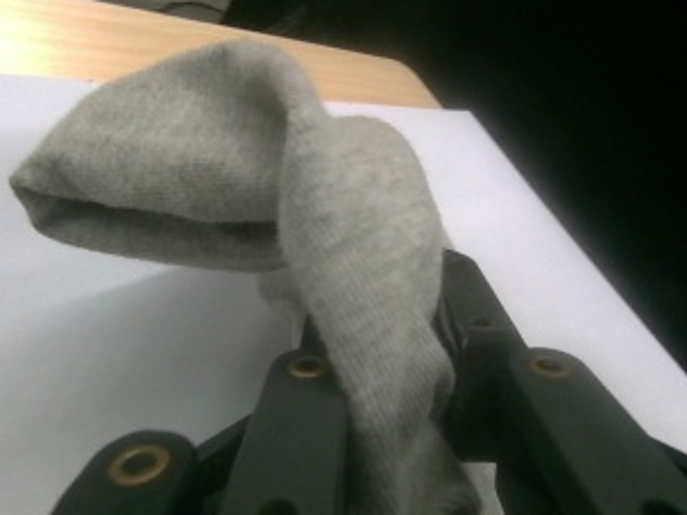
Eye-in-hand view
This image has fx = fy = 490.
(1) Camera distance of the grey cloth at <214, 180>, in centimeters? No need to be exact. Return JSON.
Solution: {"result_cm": 9}
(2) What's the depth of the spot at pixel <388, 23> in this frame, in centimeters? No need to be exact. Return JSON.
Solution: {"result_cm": 134}
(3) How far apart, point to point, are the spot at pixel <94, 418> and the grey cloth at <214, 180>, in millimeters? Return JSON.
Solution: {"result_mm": 115}
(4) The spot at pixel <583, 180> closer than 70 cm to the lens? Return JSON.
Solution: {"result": false}
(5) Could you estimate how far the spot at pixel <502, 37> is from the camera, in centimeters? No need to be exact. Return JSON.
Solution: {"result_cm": 114}
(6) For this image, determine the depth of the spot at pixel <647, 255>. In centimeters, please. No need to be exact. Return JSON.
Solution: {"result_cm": 101}
